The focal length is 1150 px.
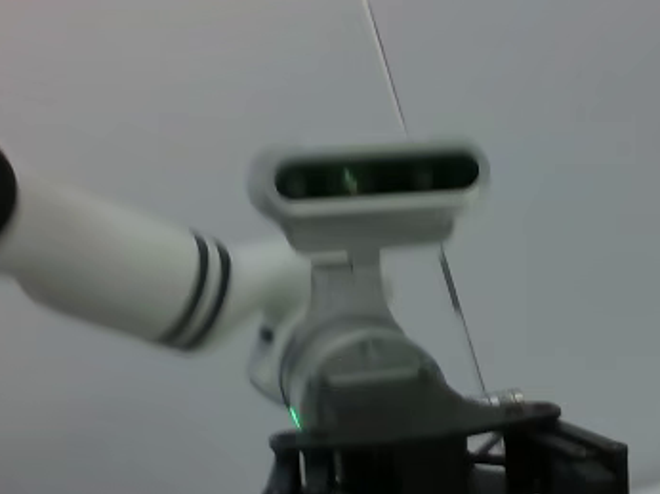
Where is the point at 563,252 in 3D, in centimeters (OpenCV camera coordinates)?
(17.1, 0.4, 83.5)

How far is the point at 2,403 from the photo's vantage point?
0.836 metres

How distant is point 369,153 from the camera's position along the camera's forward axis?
0.469m

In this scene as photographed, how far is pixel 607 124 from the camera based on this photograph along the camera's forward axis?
32.83 inches

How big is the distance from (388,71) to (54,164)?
0.790 feet

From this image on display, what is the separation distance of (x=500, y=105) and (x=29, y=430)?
0.406 m

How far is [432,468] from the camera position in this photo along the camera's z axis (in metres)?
0.409

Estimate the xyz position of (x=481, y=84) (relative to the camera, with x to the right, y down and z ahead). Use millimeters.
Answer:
(109, -116, 833)

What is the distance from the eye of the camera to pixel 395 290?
2.738 feet

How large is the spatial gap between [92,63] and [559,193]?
13.36 inches

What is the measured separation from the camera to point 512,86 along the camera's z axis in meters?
0.833

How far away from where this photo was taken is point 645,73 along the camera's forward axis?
833 millimetres

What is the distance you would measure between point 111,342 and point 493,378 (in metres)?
0.274

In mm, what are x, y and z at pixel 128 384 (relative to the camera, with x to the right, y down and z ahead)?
(-142, 98, 836)

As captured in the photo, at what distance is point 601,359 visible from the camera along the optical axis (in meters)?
0.836

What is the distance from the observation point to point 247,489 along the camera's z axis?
0.837 metres

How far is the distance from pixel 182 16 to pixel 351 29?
0.117m
